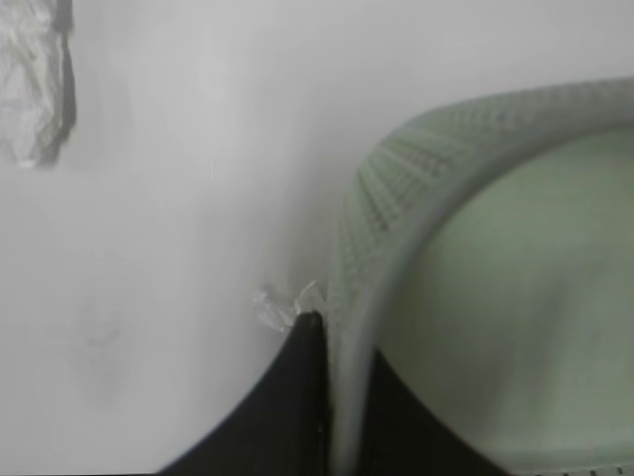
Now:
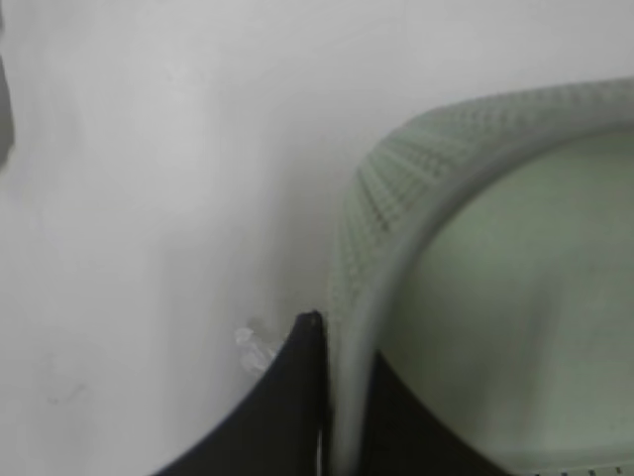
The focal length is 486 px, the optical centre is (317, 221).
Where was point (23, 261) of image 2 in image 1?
[79, 224]
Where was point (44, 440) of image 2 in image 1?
[87, 376]
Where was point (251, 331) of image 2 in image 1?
[265, 294]
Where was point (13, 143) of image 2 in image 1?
[76, 124]
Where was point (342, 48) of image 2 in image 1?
[357, 56]
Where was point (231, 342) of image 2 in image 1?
[248, 303]
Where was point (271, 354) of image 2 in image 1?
[283, 313]
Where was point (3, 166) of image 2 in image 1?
[67, 143]
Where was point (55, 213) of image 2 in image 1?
[108, 185]
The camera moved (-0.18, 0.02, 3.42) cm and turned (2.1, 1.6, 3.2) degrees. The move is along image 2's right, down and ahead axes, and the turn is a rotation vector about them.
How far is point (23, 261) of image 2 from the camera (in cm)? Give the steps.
In image 1: (79, 224)
Lens distortion: small
Corrected for the turn = (79, 224) rotated by (-2.1, -1.6, -3.2) degrees = (63, 256)
Shift in x = 63 - 23 = 40 px
Pixels from centre = 63 - 317 = -254 px
Depth = (focal length × move right - pixels from centre × move ahead) / shift = (486 × (-0.18) - (-254) × 3.42) / 40 = (-87.48 - (-868.68)) / 40 = 781.2 / 40 = 19.5 cm
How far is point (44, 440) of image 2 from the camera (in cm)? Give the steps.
In image 1: (87, 376)
Lens distortion: small
Corrected for the turn = (87, 376) rotated by (-2.1, -1.6, -3.2) degrees = (77, 412)
Shift in x = 77 - 44 = 33 px
Pixels from centre = 77 - 317 = -240 px
Depth = (focal length × move right - pixels from centre × move ahead) / shift = (486 × (-0.18) - (-240) × 3.42) / 33 = (-87.48 - (-820.8)) / 33 = 733.32 / 33 = 22.2 cm
